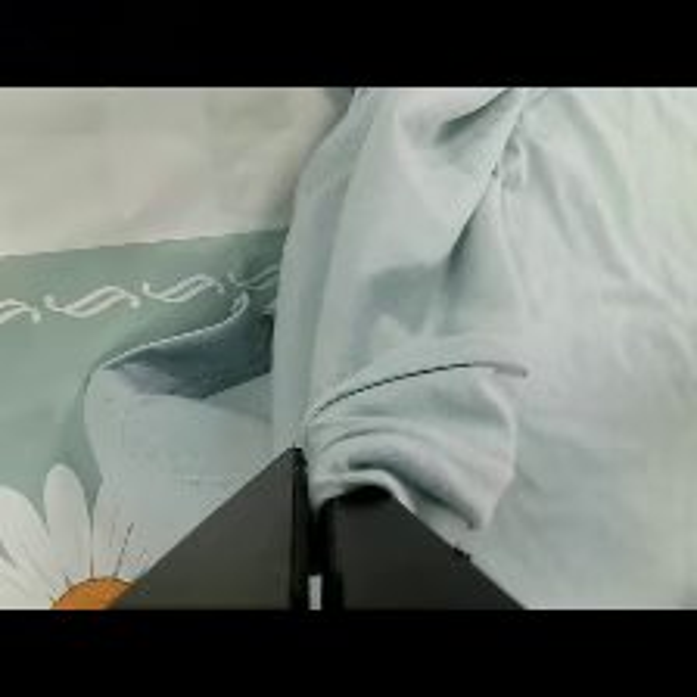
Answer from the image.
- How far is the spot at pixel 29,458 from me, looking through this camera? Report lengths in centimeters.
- 24.5 cm
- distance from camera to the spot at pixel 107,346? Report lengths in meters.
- 0.261 m
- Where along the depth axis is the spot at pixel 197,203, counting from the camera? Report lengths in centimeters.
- 28.2 cm
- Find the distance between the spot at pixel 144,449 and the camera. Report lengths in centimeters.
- 26.6 cm
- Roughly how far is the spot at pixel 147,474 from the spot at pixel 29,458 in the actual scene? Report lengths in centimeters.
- 4.1 cm
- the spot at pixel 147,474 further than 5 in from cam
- yes
